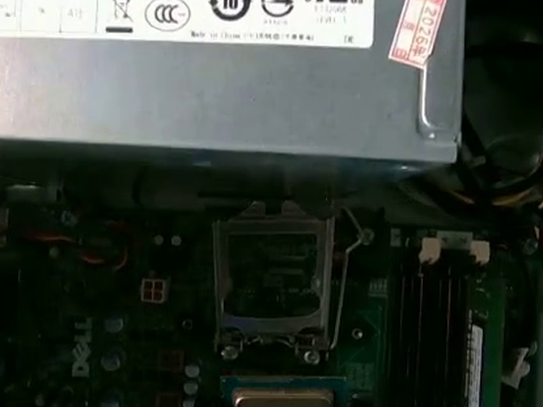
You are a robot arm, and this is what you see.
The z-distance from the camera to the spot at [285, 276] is 23 cm.
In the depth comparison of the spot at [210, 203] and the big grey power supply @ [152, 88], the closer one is the big grey power supply @ [152, 88].
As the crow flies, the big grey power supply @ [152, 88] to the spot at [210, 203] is 15 cm.
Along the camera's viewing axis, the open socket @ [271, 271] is 23 cm out.
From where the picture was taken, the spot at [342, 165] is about 10 cm away.
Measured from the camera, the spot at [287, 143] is 9 cm away.
